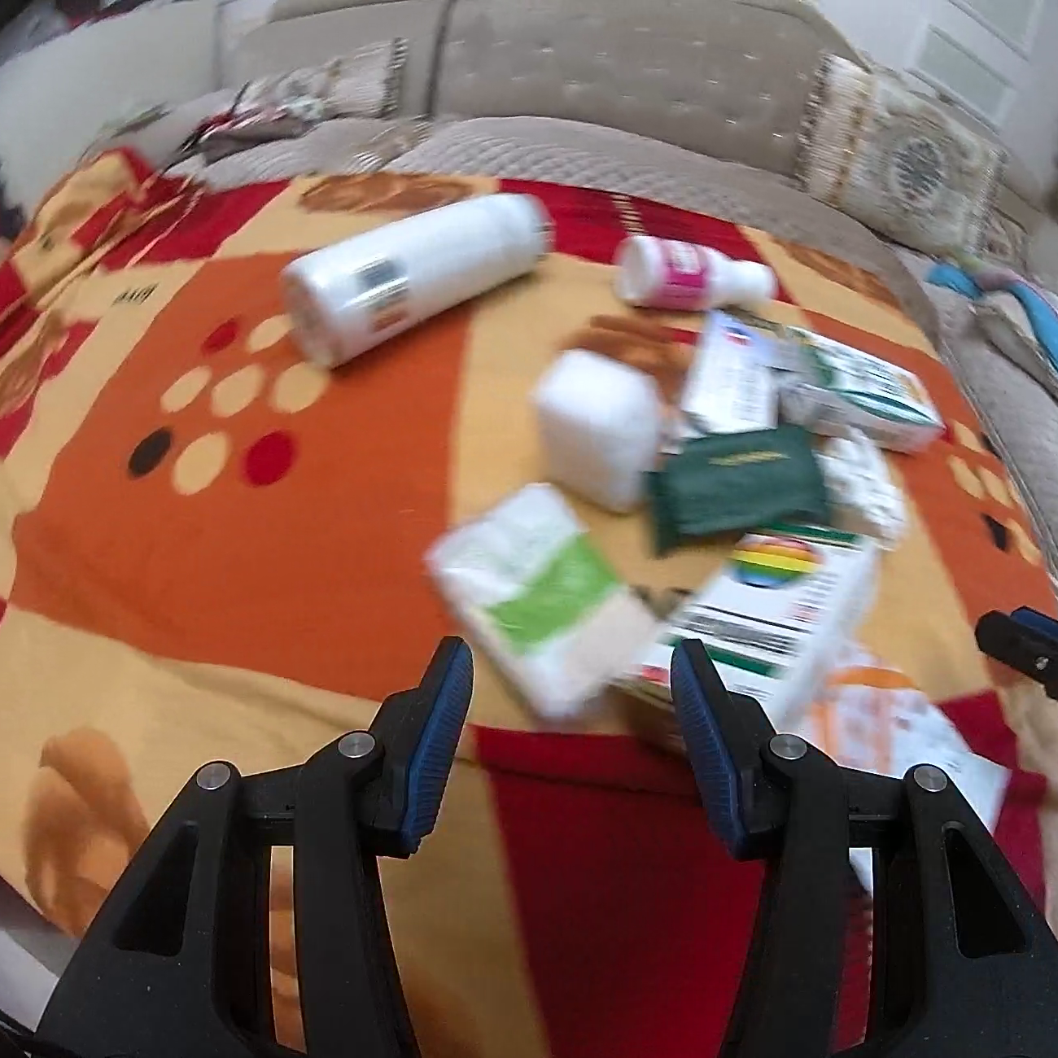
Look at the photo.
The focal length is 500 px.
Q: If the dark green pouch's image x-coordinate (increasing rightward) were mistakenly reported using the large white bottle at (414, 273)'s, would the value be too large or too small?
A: too small
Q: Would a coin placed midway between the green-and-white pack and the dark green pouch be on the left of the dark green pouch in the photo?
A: yes
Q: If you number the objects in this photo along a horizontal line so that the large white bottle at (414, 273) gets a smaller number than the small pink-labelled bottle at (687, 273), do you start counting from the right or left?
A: left
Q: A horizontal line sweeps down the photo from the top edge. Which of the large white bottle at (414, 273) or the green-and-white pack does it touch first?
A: the large white bottle
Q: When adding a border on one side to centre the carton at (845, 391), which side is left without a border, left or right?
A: left
